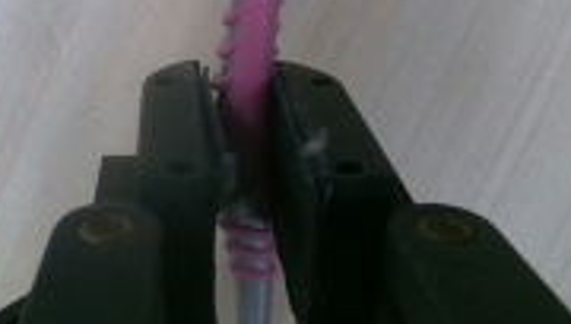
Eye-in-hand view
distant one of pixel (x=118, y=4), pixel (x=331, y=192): pixel (x=118, y=4)
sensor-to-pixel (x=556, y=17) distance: 6.7 inches
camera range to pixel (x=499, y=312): 2.6 inches
